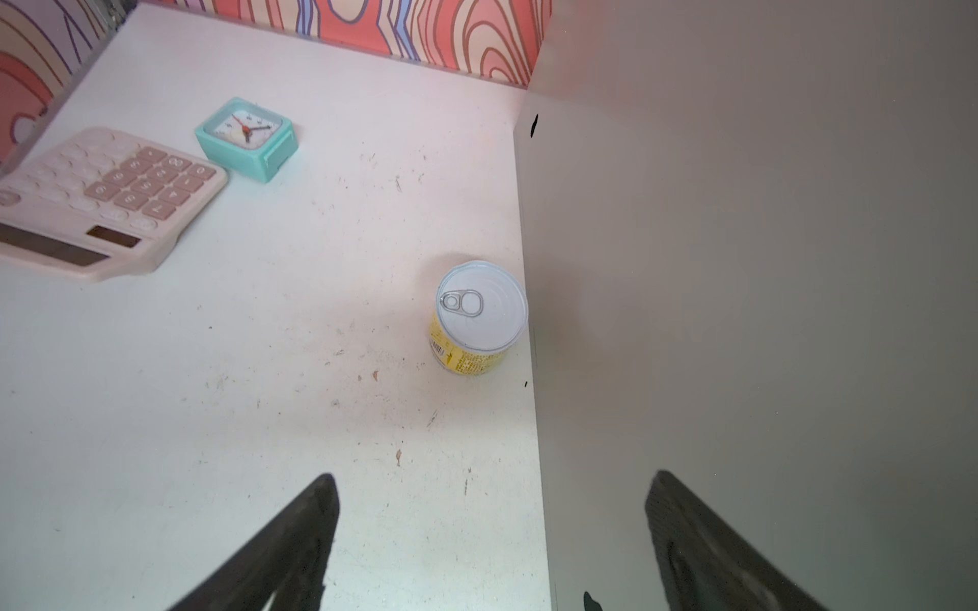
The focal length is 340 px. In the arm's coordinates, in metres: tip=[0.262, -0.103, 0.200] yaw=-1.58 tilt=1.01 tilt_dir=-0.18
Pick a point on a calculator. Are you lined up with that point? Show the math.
Calculator: at (89, 212)
Spot straight below the gripper: (423, 505)
Gap right in the image: about -0.273 m
Gap up in the image: about 0.185 m
Image right, in the arm's axes = (cos(yaw), sin(yaw)) = (cos(-1.58), sin(-1.58)) = (-0.009, -1.000)
Image up, in the arm's axes = (-sin(yaw), cos(yaw)) = (1.000, -0.009)
Move = gap right * image right + gap up * image up = -0.273 * (-0.009, -1.000) + 0.185 * (1.000, -0.009) = (0.187, 0.271) m
New position = tip + move = (0.262, -0.103) + (0.187, 0.271) = (0.449, 0.168) m
Distance to move = sqrt(0.187^2 + 0.271^2) = 0.329 m
Lined up (within 0.02 m)? 0.329 >= 0.02, so no
